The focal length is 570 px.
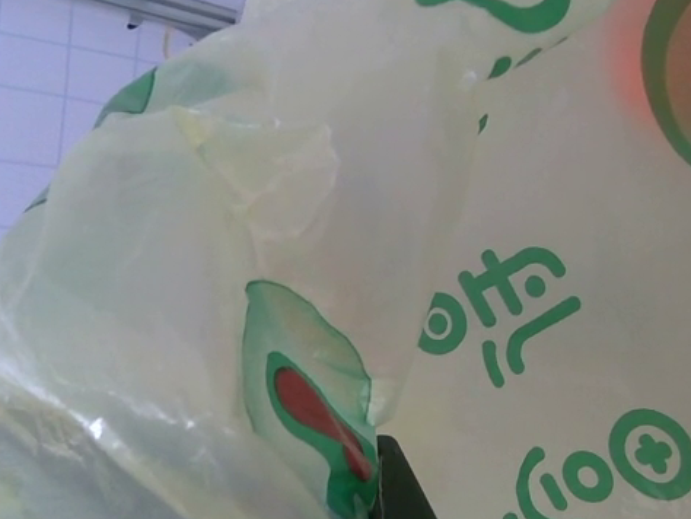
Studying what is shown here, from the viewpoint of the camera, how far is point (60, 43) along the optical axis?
2.435 ft

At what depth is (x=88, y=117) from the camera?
75.3 centimetres

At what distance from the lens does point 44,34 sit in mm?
734

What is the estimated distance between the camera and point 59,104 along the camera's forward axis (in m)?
0.74

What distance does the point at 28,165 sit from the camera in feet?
2.35

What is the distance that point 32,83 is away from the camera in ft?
2.38
